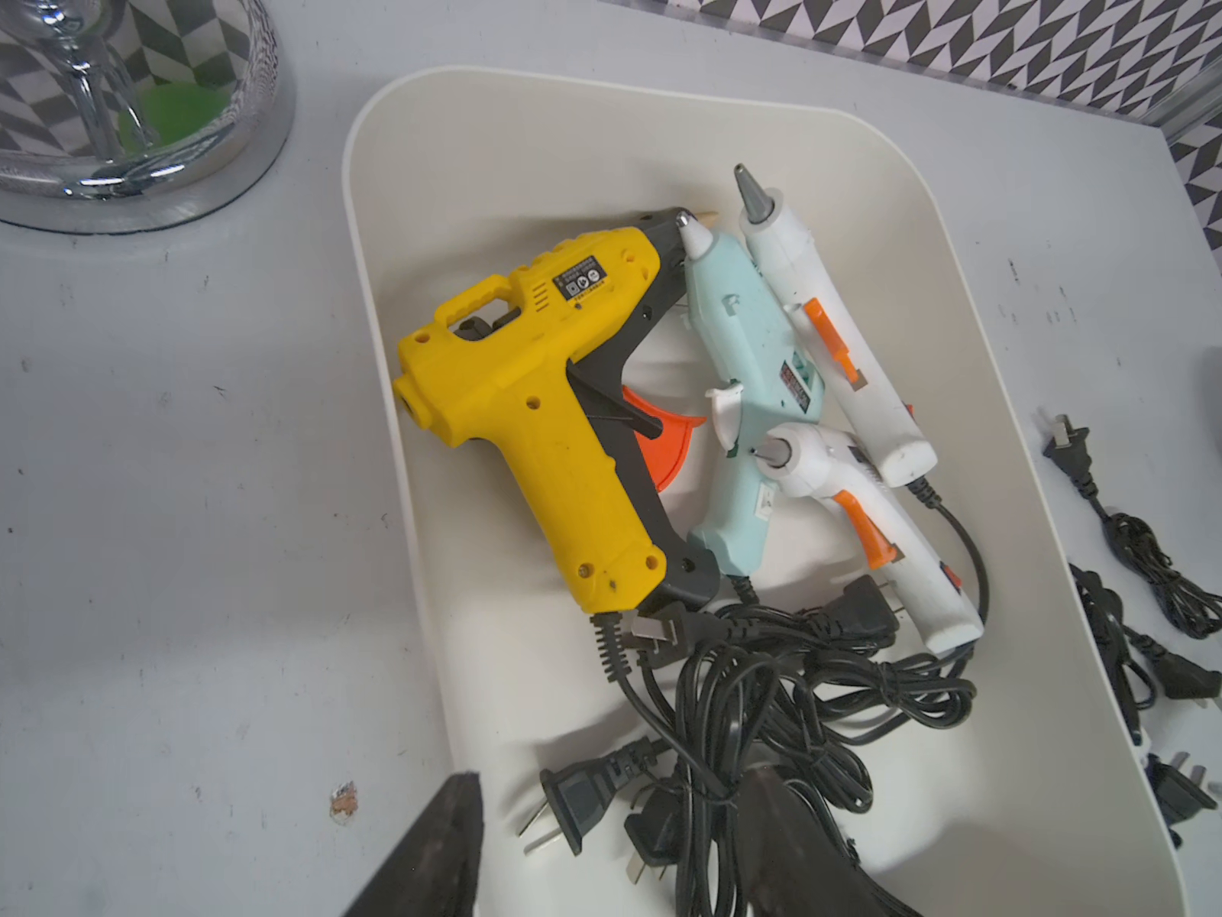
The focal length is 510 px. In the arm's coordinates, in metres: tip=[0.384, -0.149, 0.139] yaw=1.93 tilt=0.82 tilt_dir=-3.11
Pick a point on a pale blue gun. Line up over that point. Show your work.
Pale blue gun: at (768, 393)
Where the gripper would land: (467, 697)
Error right in the picture ≈ 0.121 m
Error up in the picture ≈ 0.118 m
Picture right, in the arm's axes = (cos(yaw), sin(yaw)) = (cos(1.93), sin(1.93)) = (-0.352, 0.936)
Picture up, in the arm's axes = (-sin(yaw), cos(yaw)) = (-0.936, -0.352)
Move = error right · picture right + error up · picture up = 0.121 · (-0.352, 0.936) + 0.118 · (-0.936, -0.352) = (-0.153, 0.072) m
New position = tip + move = (0.384, -0.149) + (-0.153, 0.072) = (0.231, -0.077) m
Length of the move = √((-0.153)² + 0.072²) = 0.169 m
Lined up to begin with (within 0.02 m)? 0.169 ≥ 0.02, so no
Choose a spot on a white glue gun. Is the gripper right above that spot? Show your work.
White glue gun: at (814, 460)
Where the gripper would land: (467, 697)
Error right in the picture ≈ 0.129 m
Error up in the picture ≈ 0.086 m
Picture right, in the arm's axes = (cos(yaw), sin(yaw)) = (cos(1.93), sin(1.93)) = (-0.352, 0.936)
Picture up, in the arm's axes = (-sin(yaw), cos(yaw)) = (-0.936, -0.352)
Move = error right · picture right + error up · picture up = 0.129 · (-0.352, 0.936) + 0.086 · (-0.936, -0.352) = (-0.126, 0.090) m
New position = tip + move = (0.384, -0.149) + (-0.126, 0.090) = (0.258, -0.059) m
Length of the move = √((-0.126)² + 0.090²) = 0.155 m
Lined up (within 0.02 m)? 0.155 ≥ 0.02, so no
